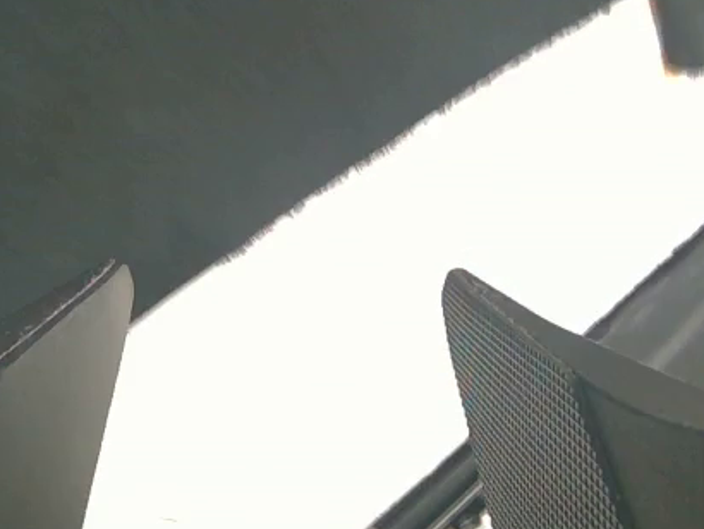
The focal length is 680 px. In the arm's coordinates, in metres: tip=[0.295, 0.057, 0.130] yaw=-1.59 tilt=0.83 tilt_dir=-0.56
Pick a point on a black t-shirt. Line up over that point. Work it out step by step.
Black t-shirt: at (72, 30)
Where the gripper would land: (133, 195)
Error right in the image: about -0.019 m
Error up in the image: about 0.059 m
Image right, in the arm's axes = (cos(yaw), sin(yaw)) = (cos(-1.59), sin(-1.59)) = (-0.019, -1.000)
Image up, in the arm's axes = (-sin(yaw), cos(yaw)) = (1.000, -0.019)
Move = error right * image right + error up * image up = -0.019 * (-0.019, -1.000) + 0.059 * (1.000, -0.019) = (0.059, 0.018) m
New position = tip + move = (0.295, 0.057) + (0.059, 0.018) = (0.354, 0.075) m
Length of the move = sqrt(0.059^2 + 0.018^2) = 0.062 m
Lined up already (within 0.02 m)? 0.062 >= 0.02, so no
